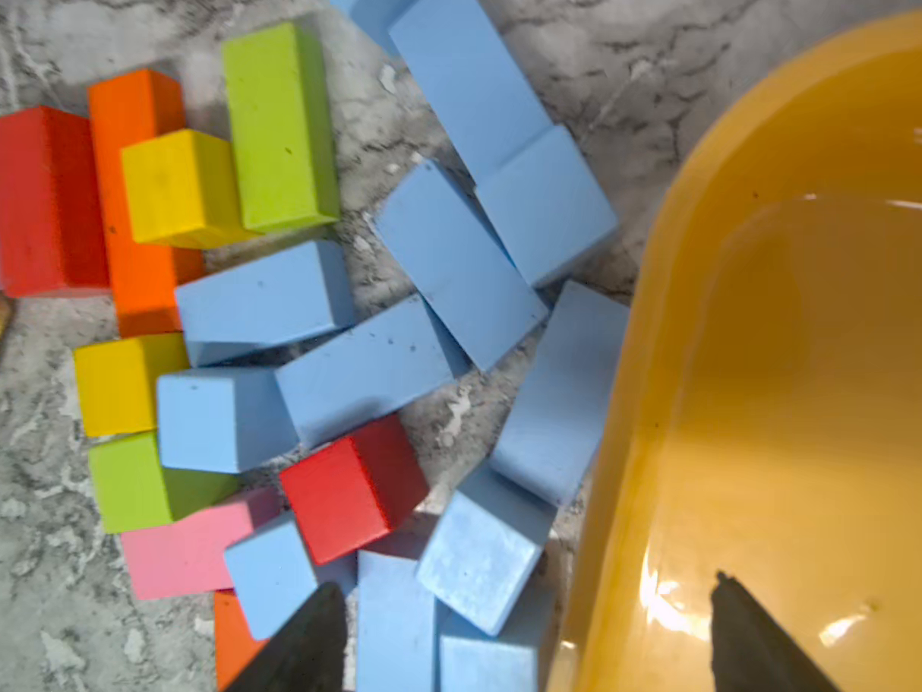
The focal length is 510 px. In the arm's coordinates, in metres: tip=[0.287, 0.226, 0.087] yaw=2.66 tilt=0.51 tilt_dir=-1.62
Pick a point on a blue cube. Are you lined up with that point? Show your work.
Blue cube: at (482, 555)
Spot straight below the gripper: (581, 503)
Offset right in the image: about -0.027 m
Offset up in the image: about -0.012 m
Image right, in the arm's axes = (cos(yaw), sin(yaw)) = (cos(2.66), sin(2.66)) = (-0.886, 0.463)
Image up, in the arm's axes = (-sin(yaw), cos(yaw)) = (-0.463, -0.886)
Move = offset right * image right + offset up * image up = -0.027 * (-0.886, 0.463) + (-0.012) * (-0.463, -0.886) = (0.029, -0.002) m
New position = tip + move = (0.287, 0.226) + (0.029, -0.002) = (0.316, 0.224) m
Distance to move = sqrt(0.029^2 + (-0.002)^2) = 0.029 m
Lined up (within 0.02 m)? 0.029 >= 0.02, so no
